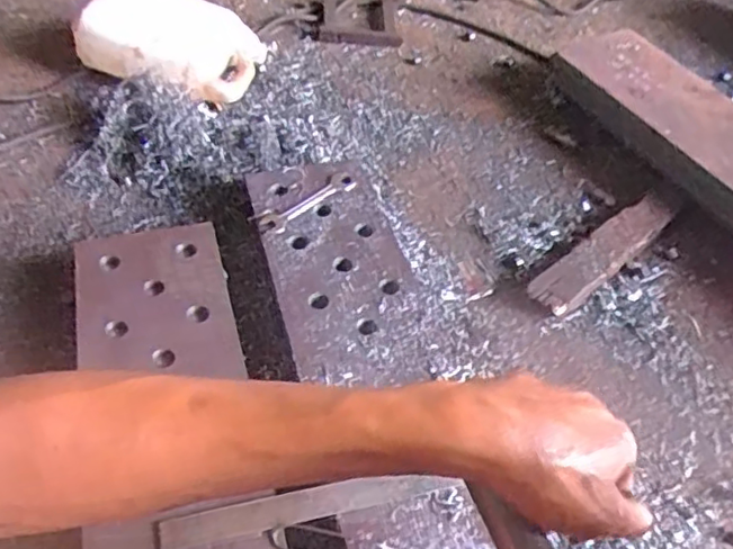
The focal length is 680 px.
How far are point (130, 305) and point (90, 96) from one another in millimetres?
523

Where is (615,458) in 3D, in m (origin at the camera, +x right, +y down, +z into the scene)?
(0.121, 0.090, 0.331)

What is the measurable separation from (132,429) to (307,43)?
1246mm

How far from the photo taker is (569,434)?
12.73 inches

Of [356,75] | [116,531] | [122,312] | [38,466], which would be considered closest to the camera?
[38,466]

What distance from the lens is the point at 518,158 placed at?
1.253 meters

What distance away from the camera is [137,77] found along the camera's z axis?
117.7 centimetres

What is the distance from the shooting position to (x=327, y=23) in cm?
144.1

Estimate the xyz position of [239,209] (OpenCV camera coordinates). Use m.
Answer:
(-0.196, -0.100, 1.036)

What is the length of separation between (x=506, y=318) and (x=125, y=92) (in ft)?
2.426

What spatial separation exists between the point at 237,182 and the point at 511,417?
2.797 feet

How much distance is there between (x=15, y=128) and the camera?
1239mm

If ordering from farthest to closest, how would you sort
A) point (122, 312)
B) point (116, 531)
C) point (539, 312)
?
point (539, 312) > point (122, 312) > point (116, 531)

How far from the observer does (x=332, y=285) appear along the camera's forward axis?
0.914 meters

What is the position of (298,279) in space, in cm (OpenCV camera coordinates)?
(-9.2, 0.7, 91.5)

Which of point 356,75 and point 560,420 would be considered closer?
point 560,420

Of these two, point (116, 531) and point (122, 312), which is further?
point (122, 312)

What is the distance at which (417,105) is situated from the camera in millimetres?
1346

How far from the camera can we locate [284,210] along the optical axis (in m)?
0.987

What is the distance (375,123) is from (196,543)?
84.8 centimetres

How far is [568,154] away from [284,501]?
0.853 metres

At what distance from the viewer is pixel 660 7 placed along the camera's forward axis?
1.693 metres

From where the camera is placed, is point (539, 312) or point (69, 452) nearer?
point (69, 452)
